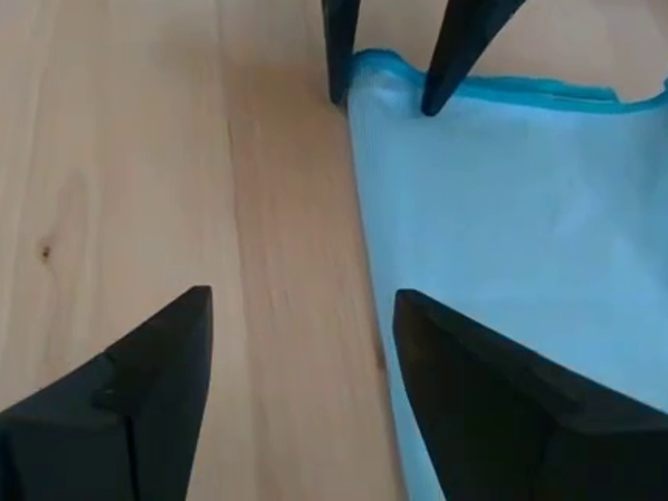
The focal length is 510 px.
Q1. How far forward is the cloth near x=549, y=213, measured from the fingertips along where the gripper points?
(A) 0.241 m
(B) 0.117 m
(C) 0.499 m
A1. B

Q2. which way to nudge the arm for the cloth, left or right
(A) right
(B) left
A2. A

